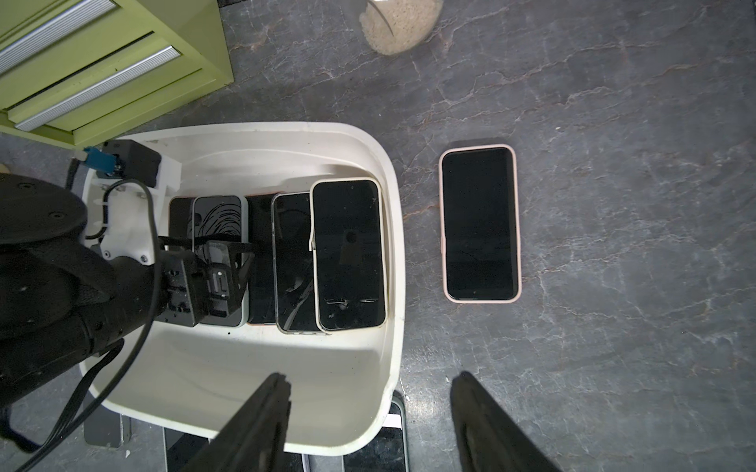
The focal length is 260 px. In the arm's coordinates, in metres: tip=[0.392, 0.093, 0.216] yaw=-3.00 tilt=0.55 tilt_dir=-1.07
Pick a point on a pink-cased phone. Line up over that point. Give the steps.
Pink-cased phone: pixel (479, 222)
Spot straight below the gripper: (404, 308)
Error right in the image ≈ 0.072 m
Error up in the image ≈ 0.074 m
Image right, in the arm's axes = (cos(yaw), sin(yaw)) = (cos(-3.00), sin(-3.00)) = (-0.990, -0.141)
Image up, in the arm's axes = (-sin(yaw), cos(yaw)) = (0.141, -0.990)
Move = error right · image right + error up · image up = 0.072 · (-0.990, -0.141) + 0.074 · (0.141, -0.990) = (-0.061, -0.083) m
New position = tip + move = (0.392, 0.093) + (-0.061, -0.083) = (0.331, 0.010) m
Length of the move = √((-0.061)² + (-0.083)²) = 0.103 m
Lined up to begin with (within 0.02 m)? 0.103 ≥ 0.02, so no
